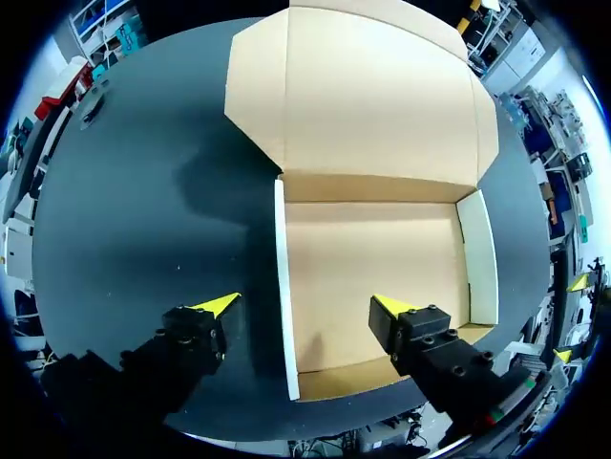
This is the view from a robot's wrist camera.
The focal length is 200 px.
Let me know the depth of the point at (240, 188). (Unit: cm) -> 15.7 cm
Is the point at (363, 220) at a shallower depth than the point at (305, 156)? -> No
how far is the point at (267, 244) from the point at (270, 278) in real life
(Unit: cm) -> 2.6 cm
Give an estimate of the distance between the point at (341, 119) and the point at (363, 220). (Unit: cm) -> 8.1 cm
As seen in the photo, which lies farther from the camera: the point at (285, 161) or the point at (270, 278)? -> The point at (270, 278)
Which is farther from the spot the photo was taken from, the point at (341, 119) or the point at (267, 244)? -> The point at (267, 244)
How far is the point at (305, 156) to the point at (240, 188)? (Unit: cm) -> 6.7 cm
